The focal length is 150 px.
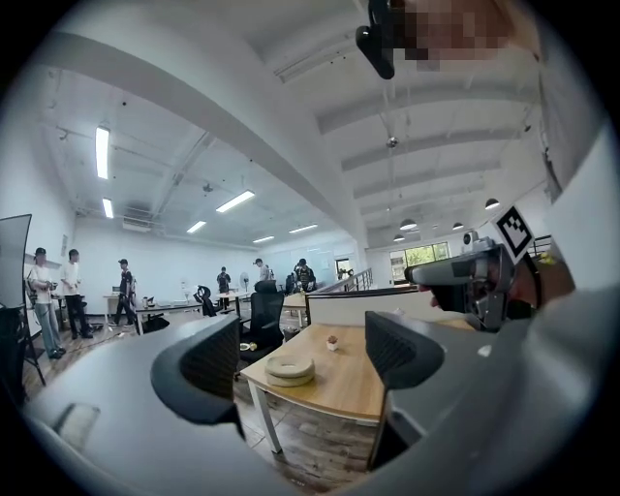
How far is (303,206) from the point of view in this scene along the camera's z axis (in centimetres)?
567.9

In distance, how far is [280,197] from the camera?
4.78m

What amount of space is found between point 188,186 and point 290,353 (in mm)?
4550

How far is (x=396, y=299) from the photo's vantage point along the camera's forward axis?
967 millimetres

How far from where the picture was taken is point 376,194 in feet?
15.76

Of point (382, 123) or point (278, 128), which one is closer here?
point (278, 128)

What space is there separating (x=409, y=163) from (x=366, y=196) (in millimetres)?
1774

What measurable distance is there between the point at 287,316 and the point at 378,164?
5.10 meters

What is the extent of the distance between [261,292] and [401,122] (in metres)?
4.12

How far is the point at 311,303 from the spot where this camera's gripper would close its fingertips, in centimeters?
129.8

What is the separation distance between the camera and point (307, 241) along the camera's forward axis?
6.89 metres

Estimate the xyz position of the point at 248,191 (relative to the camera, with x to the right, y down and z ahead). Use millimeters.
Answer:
(-1172, -1101, 2719)

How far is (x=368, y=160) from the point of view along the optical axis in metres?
3.28

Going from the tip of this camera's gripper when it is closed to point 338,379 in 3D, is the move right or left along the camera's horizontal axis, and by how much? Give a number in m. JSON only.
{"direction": "right", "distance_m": 0.128}

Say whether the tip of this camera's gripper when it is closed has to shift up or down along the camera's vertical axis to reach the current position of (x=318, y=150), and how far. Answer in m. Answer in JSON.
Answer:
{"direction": "up", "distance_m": 1.592}

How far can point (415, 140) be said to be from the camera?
267.6 centimetres

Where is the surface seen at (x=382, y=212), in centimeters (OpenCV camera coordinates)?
(327.0, -145.1, 583.9)

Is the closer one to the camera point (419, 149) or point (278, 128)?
point (278, 128)

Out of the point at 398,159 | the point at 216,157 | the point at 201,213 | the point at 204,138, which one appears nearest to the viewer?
the point at 204,138

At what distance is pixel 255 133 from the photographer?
2.759 feet

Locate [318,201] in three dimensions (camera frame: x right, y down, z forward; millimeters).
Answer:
(162, -640, 2015)

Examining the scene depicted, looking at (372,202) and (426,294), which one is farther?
(372,202)

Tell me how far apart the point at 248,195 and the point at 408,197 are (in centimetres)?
582.2

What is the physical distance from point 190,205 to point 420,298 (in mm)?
6001

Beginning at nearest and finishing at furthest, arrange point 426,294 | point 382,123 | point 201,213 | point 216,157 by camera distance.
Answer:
point 426,294 < point 382,123 < point 216,157 < point 201,213

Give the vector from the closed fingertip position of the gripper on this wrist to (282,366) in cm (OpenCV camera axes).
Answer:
(-11.9, 49.9, 43.9)

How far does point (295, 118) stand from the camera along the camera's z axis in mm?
1496
